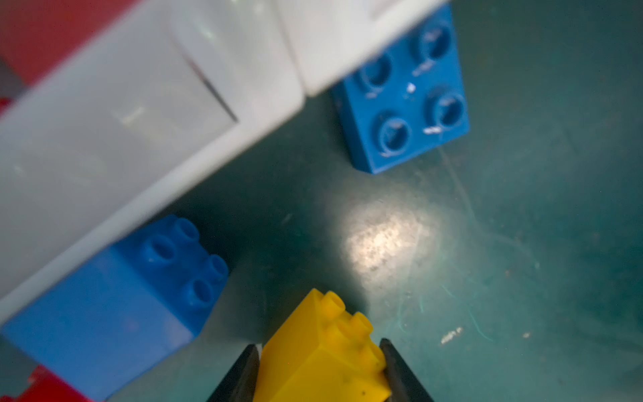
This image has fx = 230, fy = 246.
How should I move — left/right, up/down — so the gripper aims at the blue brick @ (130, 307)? You'd go 4.9 cm left and 4.0 cm up.
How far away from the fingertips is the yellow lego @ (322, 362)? The gap is 2.7 cm.
